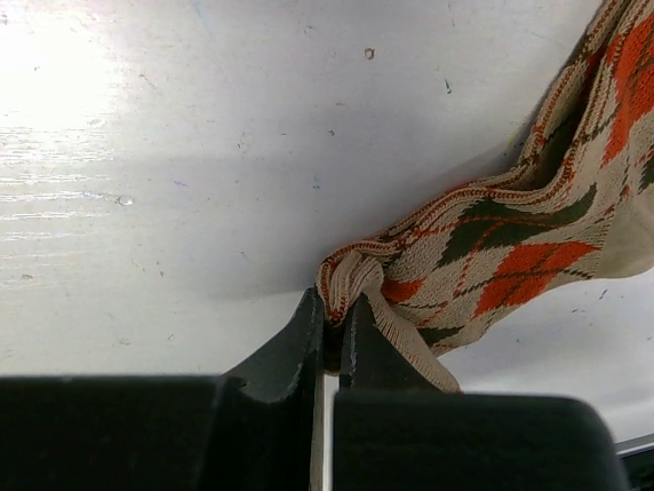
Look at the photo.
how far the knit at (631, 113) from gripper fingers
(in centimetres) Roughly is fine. Looks like 11 centimetres.
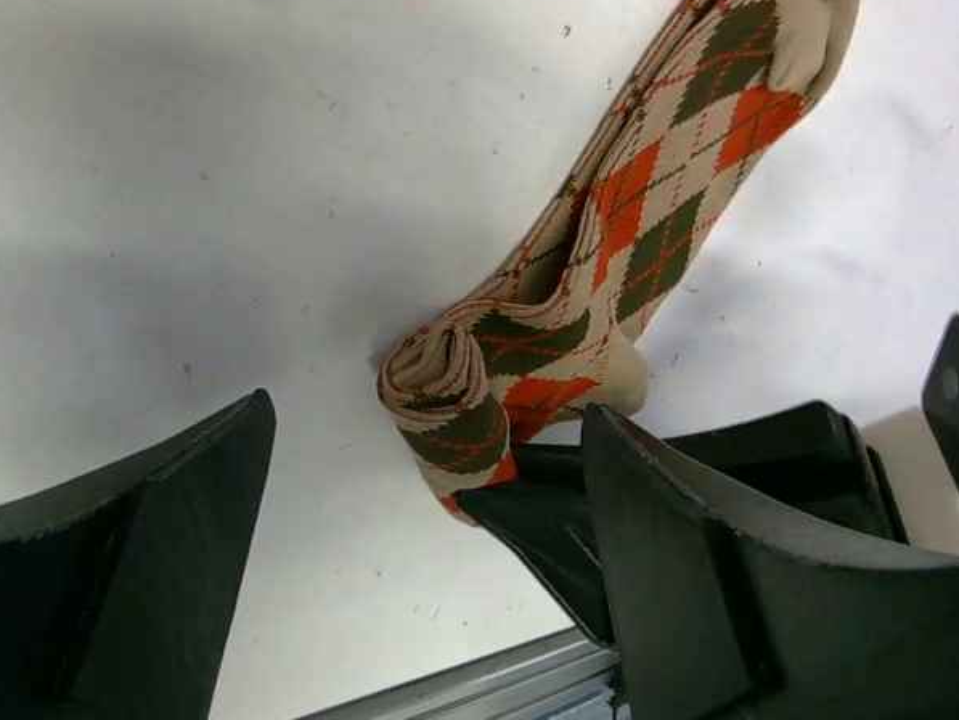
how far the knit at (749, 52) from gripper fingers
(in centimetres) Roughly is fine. Looks like 17 centimetres.
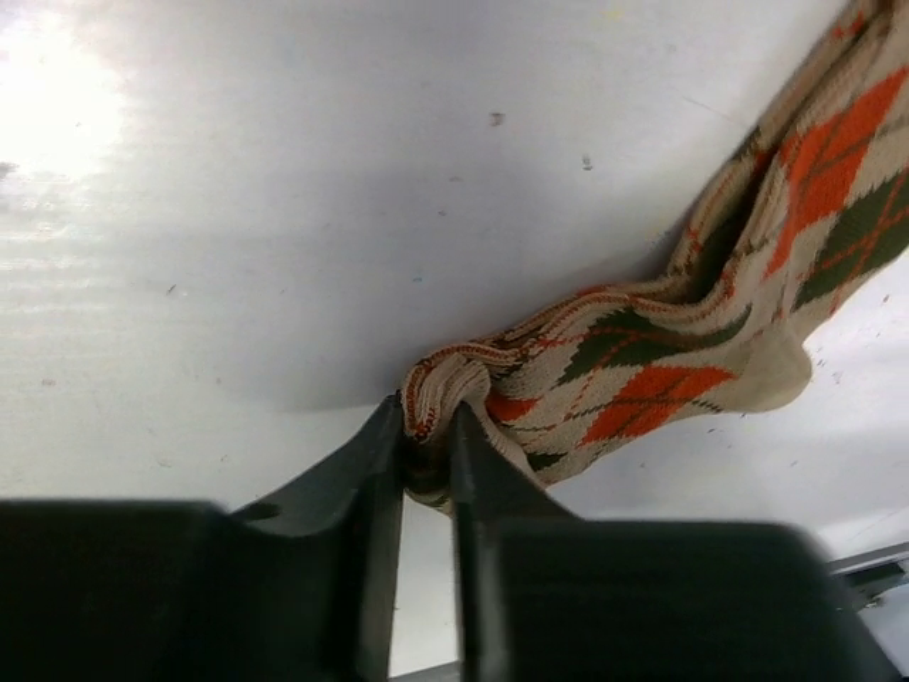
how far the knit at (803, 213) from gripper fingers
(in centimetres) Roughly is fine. Looks like 11 centimetres.
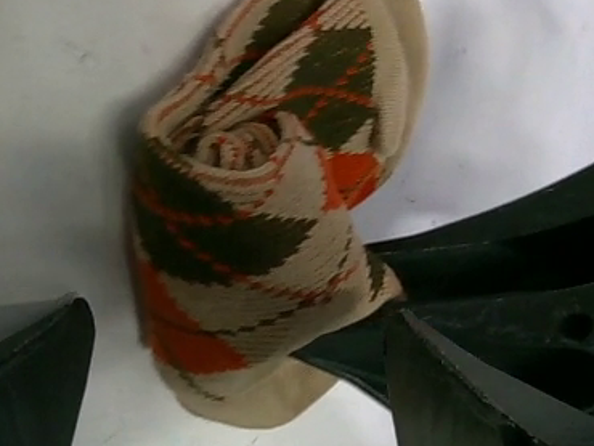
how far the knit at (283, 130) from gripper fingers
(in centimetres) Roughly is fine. Looks like 5 centimetres.
